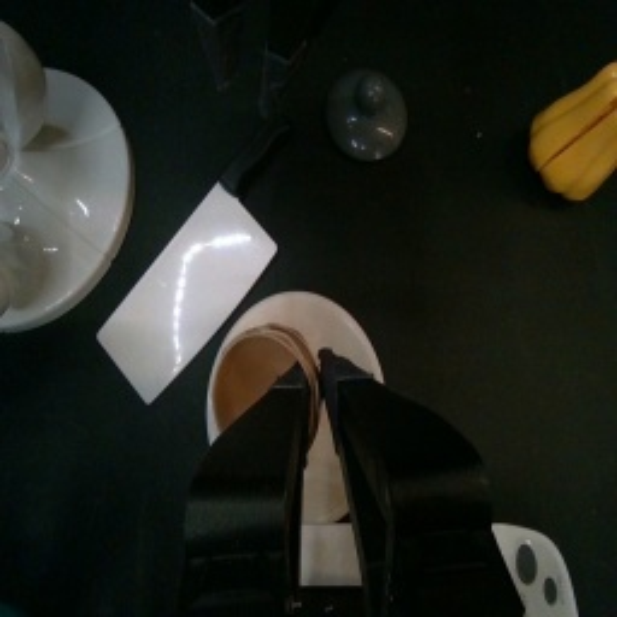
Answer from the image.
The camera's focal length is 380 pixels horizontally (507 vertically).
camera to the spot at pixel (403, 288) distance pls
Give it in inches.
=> Depth: 10.4 in.
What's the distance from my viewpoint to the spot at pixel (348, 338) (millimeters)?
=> That's 241 mm.
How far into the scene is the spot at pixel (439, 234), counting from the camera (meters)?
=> Roughly 0.274 m.
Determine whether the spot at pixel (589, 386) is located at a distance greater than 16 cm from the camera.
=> yes
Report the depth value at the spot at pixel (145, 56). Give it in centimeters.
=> I'd say 29.2 cm.
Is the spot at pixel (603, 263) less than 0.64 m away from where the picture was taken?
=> yes
